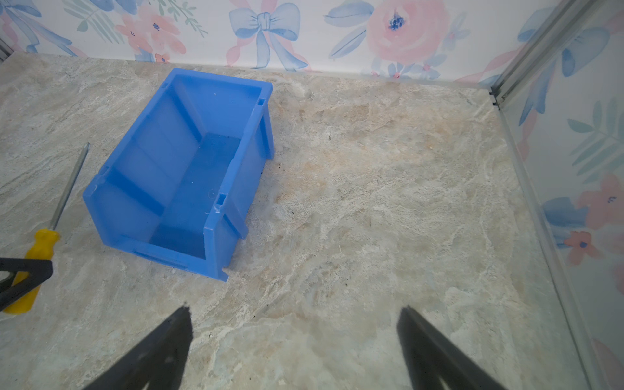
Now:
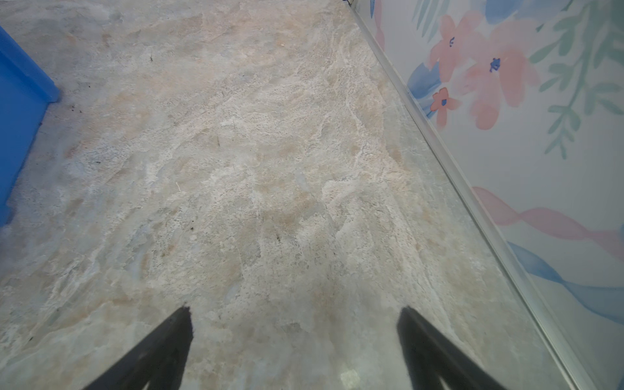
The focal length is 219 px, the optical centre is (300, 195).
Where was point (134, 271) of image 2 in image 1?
[309, 300]
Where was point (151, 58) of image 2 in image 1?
[329, 137]
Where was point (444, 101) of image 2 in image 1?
[583, 244]
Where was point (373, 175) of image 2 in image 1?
[493, 296]
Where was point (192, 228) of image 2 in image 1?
[346, 284]
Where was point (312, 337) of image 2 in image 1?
out of view
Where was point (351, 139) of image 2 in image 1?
[479, 257]
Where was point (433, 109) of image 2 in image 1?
[567, 243]
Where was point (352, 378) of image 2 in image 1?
out of view
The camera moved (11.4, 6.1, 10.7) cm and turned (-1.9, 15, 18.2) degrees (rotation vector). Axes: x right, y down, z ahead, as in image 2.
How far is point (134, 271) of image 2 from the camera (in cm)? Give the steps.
In image 1: (309, 300)
Lens distortion: small, but non-square pixels can throw off triangulation
Depth by eye: about 18.2 cm
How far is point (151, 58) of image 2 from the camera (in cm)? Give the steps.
In image 1: (329, 137)
Lens distortion: small, but non-square pixels can throw off triangulation
Depth by eye: about 29.0 cm
